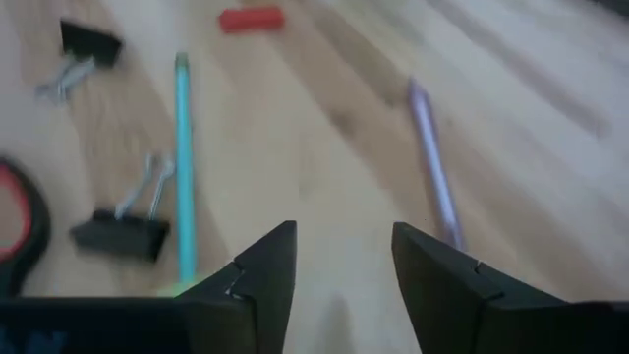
If the small red block @ (246, 19) drifted to the right in the image, would it gain clearance from the scissors?
yes
Trimming a strip off just one side edge, which side, left or right, would you crop to cut out the small red block @ (246, 19) but keep the scissors?
right
If the camera's far clipping plane were pulled steadily inward, which of the scissors or the small red block @ (246, 19) would get clipped first?
the small red block
